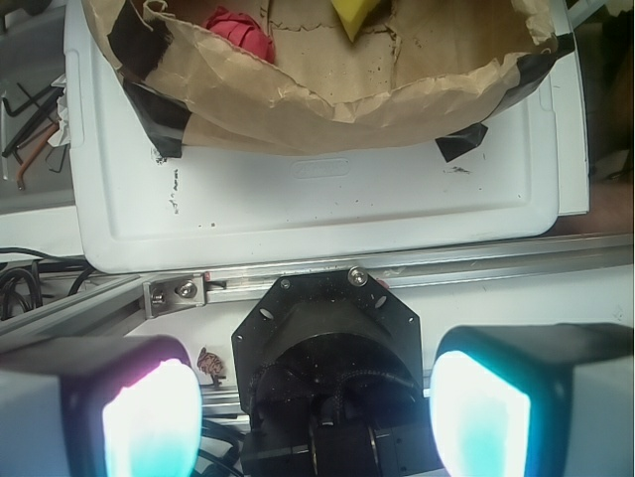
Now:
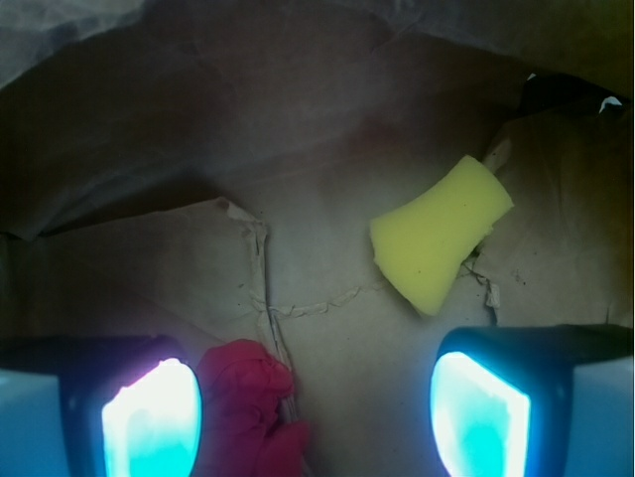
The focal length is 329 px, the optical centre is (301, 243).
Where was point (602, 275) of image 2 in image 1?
[472, 52]
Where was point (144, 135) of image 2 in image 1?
out of view
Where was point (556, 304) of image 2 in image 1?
[437, 63]
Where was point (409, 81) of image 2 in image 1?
out of view
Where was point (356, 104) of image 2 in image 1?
out of view
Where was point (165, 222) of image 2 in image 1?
out of view
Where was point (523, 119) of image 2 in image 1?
out of view
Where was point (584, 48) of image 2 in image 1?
out of view
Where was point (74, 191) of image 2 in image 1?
out of view
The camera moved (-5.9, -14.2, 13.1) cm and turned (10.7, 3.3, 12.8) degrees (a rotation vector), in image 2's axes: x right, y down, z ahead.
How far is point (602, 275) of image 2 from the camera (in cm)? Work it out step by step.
Match in image 1: (472, 52)
Lens distortion: too large to triangulate
Estimated depth ≈ 14.7 cm
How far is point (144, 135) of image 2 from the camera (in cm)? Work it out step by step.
Match in image 1: out of view, so can't triangulate
Estimated depth ≈ 11.3 cm
